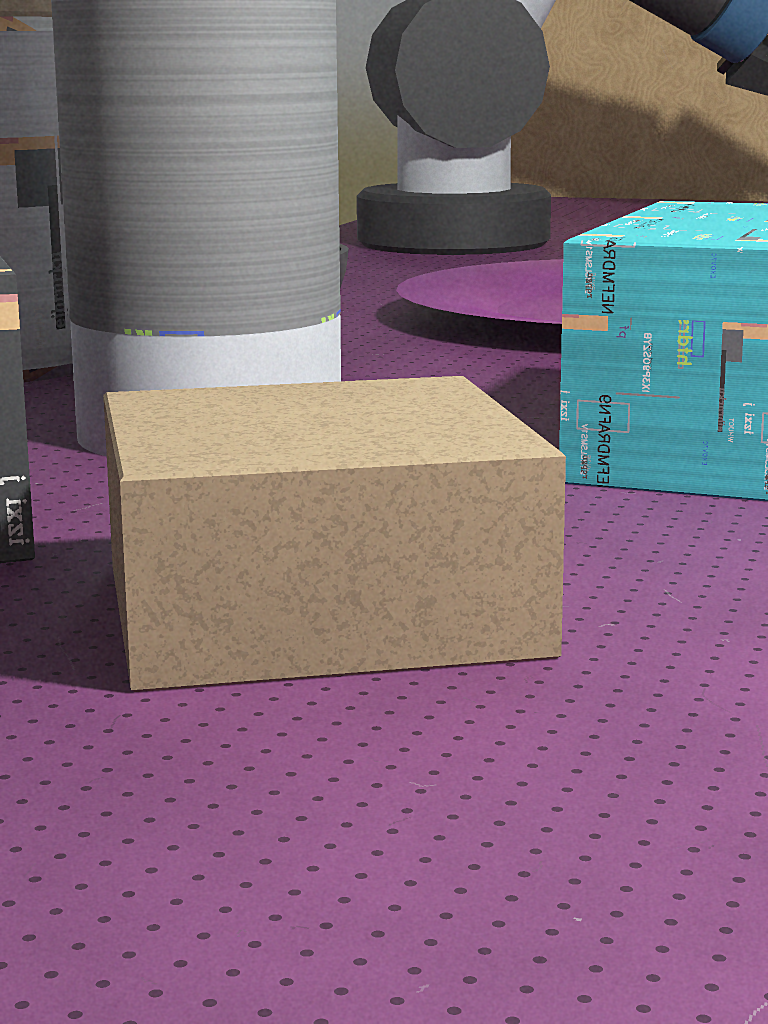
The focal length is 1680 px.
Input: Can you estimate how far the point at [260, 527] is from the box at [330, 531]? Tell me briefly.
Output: ~0.014 metres
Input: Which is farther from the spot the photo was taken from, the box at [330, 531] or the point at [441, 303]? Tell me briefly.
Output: I'd go with the point at [441, 303].
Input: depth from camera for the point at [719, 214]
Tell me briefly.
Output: Estimated at 0.540 metres.
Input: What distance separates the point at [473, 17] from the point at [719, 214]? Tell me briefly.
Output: Looks like 0.497 metres.
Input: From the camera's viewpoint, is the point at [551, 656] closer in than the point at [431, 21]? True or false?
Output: True
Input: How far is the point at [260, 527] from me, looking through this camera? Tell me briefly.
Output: Around 0.333 metres.
